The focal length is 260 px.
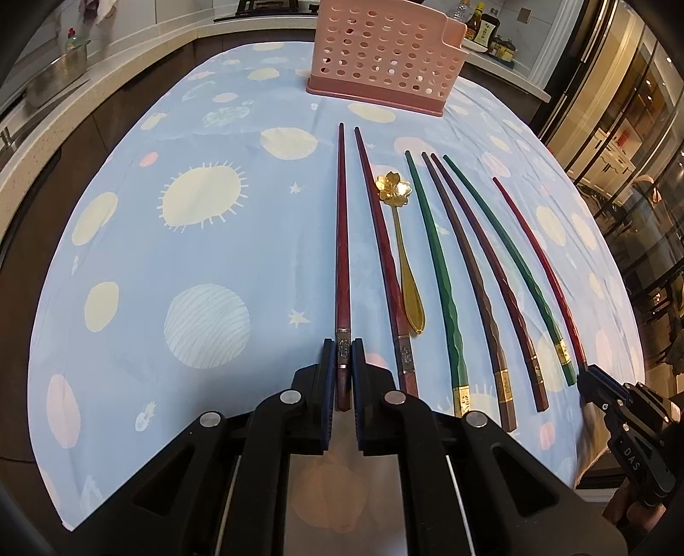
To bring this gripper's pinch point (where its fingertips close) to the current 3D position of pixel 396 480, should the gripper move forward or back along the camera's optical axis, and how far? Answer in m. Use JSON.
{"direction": "back", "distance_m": 0.032}

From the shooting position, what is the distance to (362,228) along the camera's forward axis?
6.58 inches

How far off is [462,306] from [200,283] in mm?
156

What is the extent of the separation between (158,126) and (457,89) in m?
0.524

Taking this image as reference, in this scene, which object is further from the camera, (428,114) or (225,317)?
(428,114)

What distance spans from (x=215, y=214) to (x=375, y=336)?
0.410 feet

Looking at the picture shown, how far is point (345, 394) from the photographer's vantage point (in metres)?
0.115

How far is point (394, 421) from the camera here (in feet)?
0.221

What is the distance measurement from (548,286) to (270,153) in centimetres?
26.0

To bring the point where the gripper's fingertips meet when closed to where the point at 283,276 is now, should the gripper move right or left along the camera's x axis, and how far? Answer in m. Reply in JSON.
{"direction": "left", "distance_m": 0.032}

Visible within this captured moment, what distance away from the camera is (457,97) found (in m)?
0.361

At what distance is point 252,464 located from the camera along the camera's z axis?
0.150 feet

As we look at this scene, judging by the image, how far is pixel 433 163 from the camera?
0.223 meters

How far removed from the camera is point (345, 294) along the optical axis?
143 mm

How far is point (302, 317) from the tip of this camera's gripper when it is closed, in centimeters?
2.5

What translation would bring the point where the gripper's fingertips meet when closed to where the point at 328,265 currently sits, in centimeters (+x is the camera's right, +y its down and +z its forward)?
(-0.8, -4.2, 2.0)

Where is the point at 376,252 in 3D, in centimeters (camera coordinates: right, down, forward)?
(2.1, -1.5, 16.0)

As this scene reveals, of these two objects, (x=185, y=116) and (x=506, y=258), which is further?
(x=185, y=116)

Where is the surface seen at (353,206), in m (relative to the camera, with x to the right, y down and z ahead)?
(0.007, -0.049, 0.175)

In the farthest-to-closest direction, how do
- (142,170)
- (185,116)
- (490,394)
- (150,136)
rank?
(185,116)
(150,136)
(142,170)
(490,394)

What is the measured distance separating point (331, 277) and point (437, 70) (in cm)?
29.3

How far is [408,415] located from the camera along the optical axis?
64 millimetres

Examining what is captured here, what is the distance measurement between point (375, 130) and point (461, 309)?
0.190m

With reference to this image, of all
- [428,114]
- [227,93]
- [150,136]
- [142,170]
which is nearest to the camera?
[142,170]

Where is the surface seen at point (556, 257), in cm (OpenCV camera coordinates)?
(21.2, -2.0, 19.7)

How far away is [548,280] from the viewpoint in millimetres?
180
